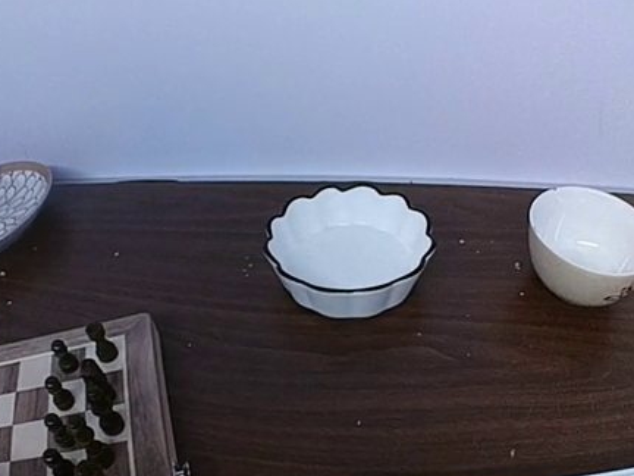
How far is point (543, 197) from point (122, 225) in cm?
42.6

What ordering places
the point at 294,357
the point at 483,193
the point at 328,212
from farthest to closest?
the point at 483,193
the point at 328,212
the point at 294,357

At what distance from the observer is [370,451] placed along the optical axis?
30.4cm

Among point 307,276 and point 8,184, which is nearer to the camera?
point 307,276

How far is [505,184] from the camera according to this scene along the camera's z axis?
0.562 m

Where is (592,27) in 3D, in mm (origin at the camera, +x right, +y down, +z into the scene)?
(292, -221, 439)

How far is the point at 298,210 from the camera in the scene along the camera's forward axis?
450 mm

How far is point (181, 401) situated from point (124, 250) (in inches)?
8.03

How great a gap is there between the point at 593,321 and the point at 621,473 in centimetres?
16.7

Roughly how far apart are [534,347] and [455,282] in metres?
0.093

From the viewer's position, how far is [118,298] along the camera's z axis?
1.402 feet

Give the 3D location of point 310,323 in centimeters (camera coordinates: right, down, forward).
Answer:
(-0.5, 6.9, 39.5)

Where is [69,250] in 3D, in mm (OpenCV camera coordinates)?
(-265, 13, 489)

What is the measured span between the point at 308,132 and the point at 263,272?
193 mm

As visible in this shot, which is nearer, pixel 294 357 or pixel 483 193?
pixel 294 357

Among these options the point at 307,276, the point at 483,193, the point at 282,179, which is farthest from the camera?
the point at 282,179

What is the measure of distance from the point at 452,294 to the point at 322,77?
0.877 feet

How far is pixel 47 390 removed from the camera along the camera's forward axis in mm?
292

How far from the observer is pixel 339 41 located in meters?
0.491

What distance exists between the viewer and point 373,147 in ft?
1.842

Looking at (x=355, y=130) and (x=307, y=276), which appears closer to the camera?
(x=307, y=276)

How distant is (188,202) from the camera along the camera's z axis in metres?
0.544

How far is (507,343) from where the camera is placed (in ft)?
1.202
